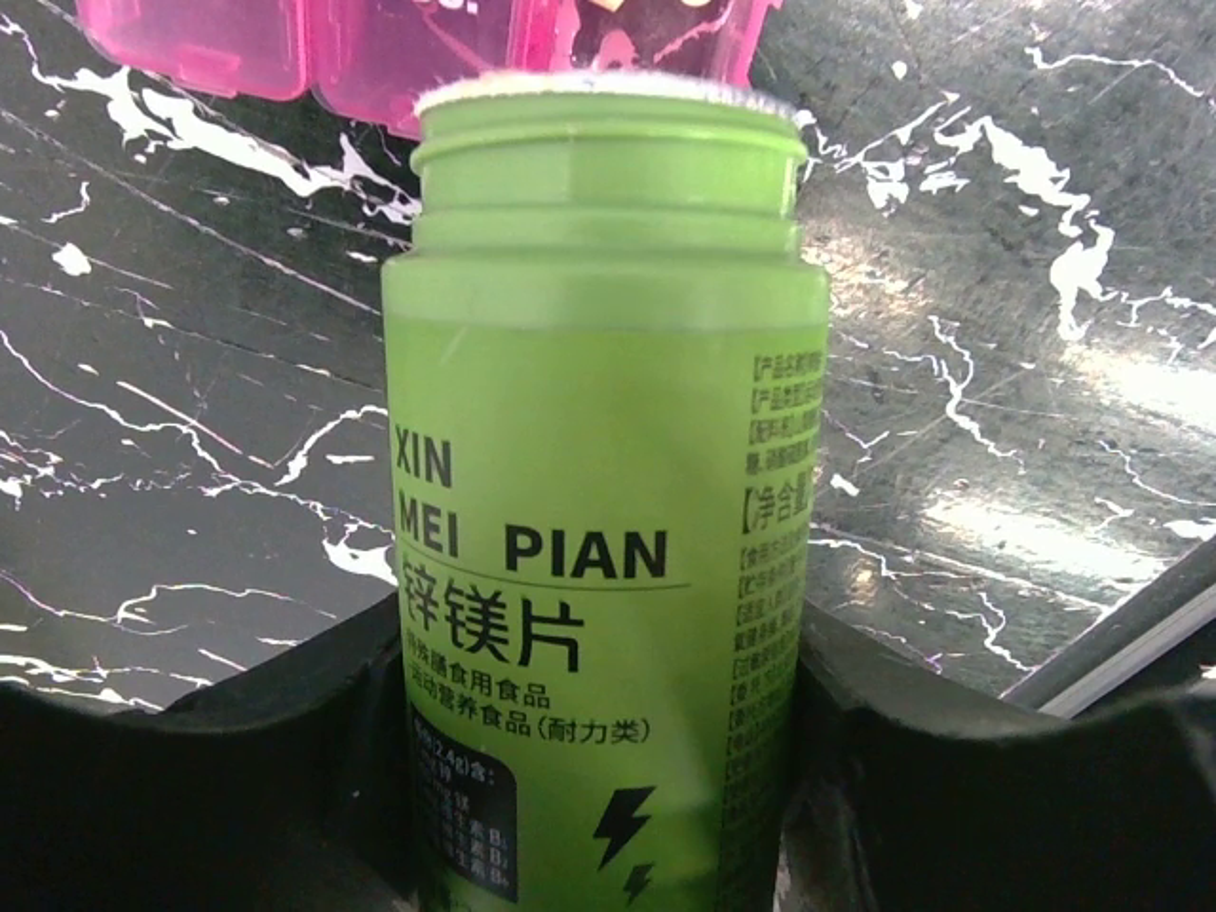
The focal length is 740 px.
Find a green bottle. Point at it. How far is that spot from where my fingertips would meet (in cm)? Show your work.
Where the fingertips would meet: pixel (601, 559), depth ≈ 14.9 cm
Green bottle: pixel (605, 308), depth ≈ 6.2 cm
Ahead = object depth - fingertip depth = 6.2 - 14.9 = -8.7 cm
Right of the fingertips ≈ 0.1 cm
Down from the fingertips ≈ -3.2 cm
Straight-line distance = √(ahead² + right² + down²) = √((-8.7)² + 0.1² + (-3.2)²) = 9.3 cm
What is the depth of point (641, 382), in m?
0.064
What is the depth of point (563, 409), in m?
0.064
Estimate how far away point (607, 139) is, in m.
0.062
